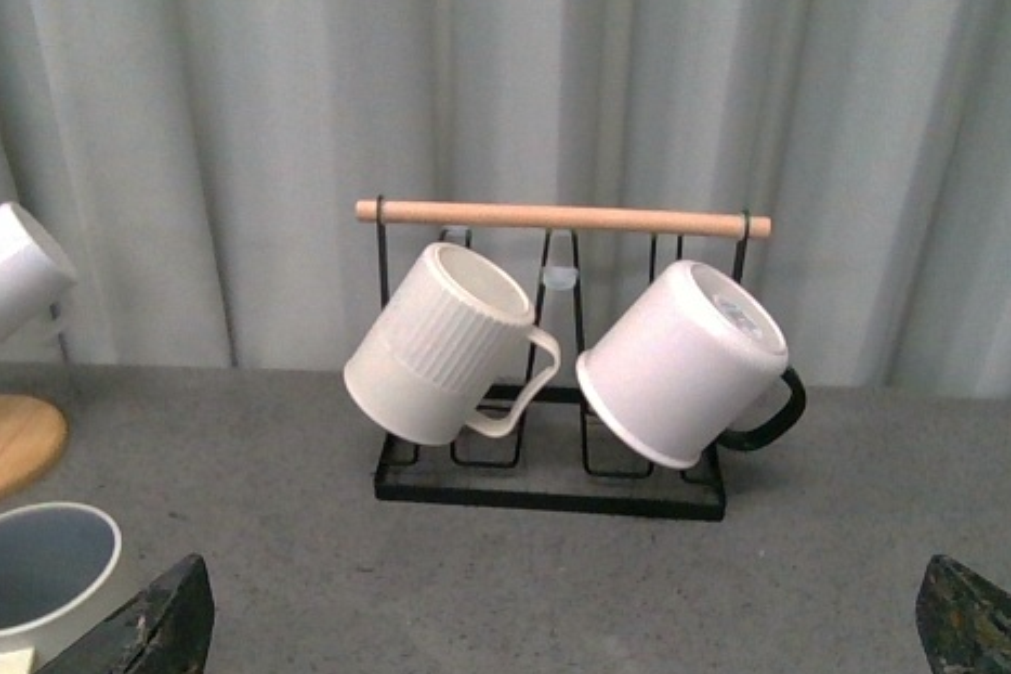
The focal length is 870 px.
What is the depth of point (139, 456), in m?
0.61
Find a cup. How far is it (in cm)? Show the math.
Position in the image: (455, 321)
Opposite edges: (403, 438), (511, 278)
Apparent span = √((511 − 403)² + (438 − 278)²) = 193 px
True span ≈ 11.4 cm
Depth = focal length × true span ÷ apparent span = 870 × 11.4 ÷ 193 = 51.4 cm
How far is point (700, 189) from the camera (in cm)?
62.0
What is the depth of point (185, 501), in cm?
56.3
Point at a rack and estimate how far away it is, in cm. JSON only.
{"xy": [579, 471], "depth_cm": 58.4}
